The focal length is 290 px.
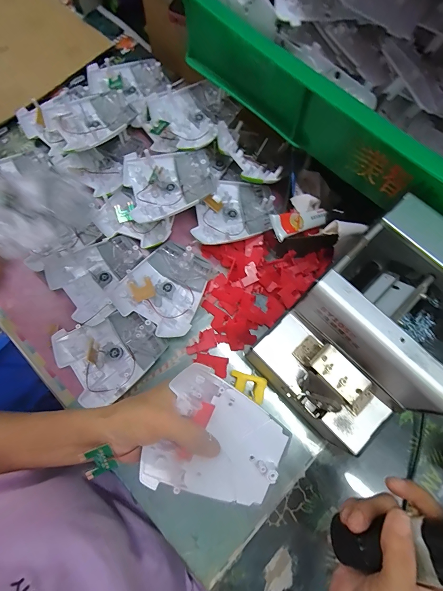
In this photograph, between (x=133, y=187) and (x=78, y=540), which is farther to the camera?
(x=133, y=187)

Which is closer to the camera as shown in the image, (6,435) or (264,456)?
(264,456)

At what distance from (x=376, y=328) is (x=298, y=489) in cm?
20.6

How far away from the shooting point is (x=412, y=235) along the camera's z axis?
0.764 feet

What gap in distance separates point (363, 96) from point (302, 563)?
436 mm

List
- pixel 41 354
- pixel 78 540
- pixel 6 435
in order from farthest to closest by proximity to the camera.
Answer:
pixel 41 354 → pixel 6 435 → pixel 78 540

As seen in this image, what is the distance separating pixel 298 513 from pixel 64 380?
29.3 cm

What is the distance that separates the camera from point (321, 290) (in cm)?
21.9

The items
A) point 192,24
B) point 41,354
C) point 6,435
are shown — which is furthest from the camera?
point 41,354

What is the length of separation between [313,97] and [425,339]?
246mm

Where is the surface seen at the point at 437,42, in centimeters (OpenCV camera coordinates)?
(18.1, -21.2, 24.6)

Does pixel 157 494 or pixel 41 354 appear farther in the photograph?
pixel 41 354

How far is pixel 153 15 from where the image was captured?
411mm

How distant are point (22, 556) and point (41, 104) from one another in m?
0.503

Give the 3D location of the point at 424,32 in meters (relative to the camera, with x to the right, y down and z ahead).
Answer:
(0.172, -0.223, 0.249)

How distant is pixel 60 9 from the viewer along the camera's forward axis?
1.726ft

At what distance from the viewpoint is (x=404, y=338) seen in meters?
0.206

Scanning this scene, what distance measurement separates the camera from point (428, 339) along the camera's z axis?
0.281 metres

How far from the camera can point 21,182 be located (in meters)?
0.303

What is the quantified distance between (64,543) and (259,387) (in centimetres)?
20.8

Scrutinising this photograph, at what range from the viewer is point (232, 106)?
40.5 centimetres

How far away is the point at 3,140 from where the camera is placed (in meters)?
0.443

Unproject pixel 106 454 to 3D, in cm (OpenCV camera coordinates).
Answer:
(-9.4, 13.0, 24.1)
